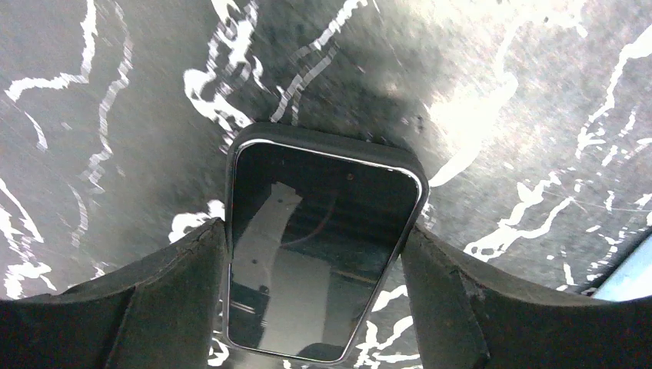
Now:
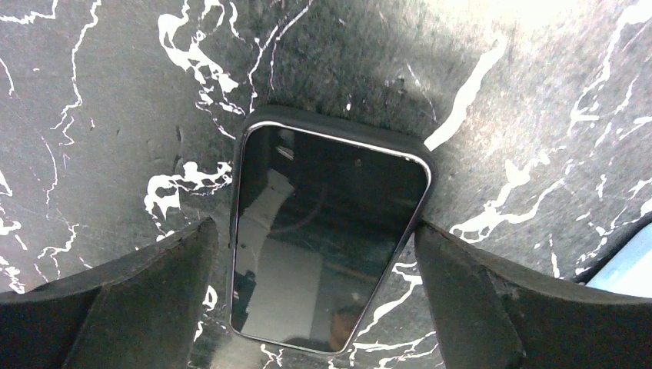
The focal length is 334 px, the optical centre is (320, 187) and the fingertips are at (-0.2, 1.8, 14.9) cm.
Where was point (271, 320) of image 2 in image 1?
[284, 332]
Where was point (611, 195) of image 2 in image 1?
[619, 208]
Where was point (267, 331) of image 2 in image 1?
[279, 343]
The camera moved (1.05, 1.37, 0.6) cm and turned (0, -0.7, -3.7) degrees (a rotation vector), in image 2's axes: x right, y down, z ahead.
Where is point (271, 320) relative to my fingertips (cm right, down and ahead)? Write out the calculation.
Same point in image 1: (284, 332)
Lens distortion: small
Without the rotation = (284, 332) rotated by (0, 0.7, 3.7) degrees = (279, 329)
Shift in y = 329 - 320 = 9 px, too small to triangulate
Depth ~ 19.2 cm
Right of the camera = (x - centre x) * depth / focal length = (271 - 320) * 19.2 / 334 = -2.8 cm
Down from the camera = (y - centre y) * depth / focal length = (320 - 187) * 19.2 / 334 = 7.6 cm
Offset = (right, down, depth) - fingertips = (-2.8, 7.6, 19.2) - (-0.2, 1.8, 14.9) = (-2.6, 5.8, 4.3) cm
If I closed now, would that point be between the fingertips? no
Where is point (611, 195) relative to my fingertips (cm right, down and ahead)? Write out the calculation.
Same point in image 1: (619, 208)
Lens distortion: small
Without the rotation = (619, 208) rotated by (0, 0.7, 3.7) degrees = (624, 228)
Shift in y = 228 - 195 = 33 px
Pixels from centre = 228 - 187 = 41 px
Depth = (focal length * move down - pixels from centre * move ahead) / shift = (334 * 1.37 - 41 * 0.6) / 33 = (457.58 - 24.6) / 33 = 432.98 / 33 = 13.1 cm
Right of the camera ~ 11.6 cm
Down from the camera ~ 0.3 cm
Offset = (right, down, depth) - fingertips = (11.6, 0.3, 13.1) - (-0.2, 1.8, 14.9) = (11.8, -1.5, -1.8) cm
If I closed now, would that point be between the fingertips? no
